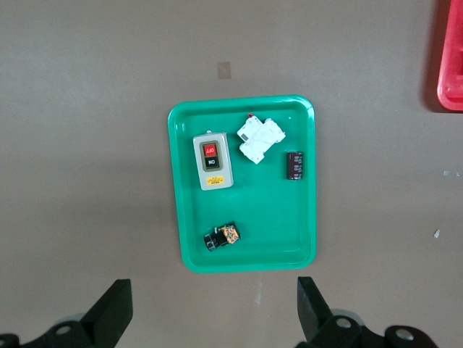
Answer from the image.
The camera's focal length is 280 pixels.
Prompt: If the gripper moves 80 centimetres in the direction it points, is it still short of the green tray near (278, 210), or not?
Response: no

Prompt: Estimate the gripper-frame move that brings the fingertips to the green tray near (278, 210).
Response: right: 9.9 centimetres; down: 3.8 centimetres; forward: 38.9 centimetres

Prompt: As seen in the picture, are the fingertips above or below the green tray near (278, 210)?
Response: below

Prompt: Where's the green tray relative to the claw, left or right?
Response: right

